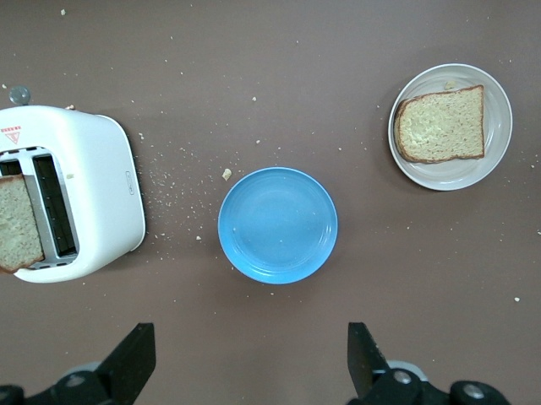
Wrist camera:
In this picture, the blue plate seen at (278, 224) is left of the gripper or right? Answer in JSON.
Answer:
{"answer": "right"}
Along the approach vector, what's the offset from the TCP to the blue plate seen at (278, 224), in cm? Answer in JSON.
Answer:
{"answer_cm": 39.7}
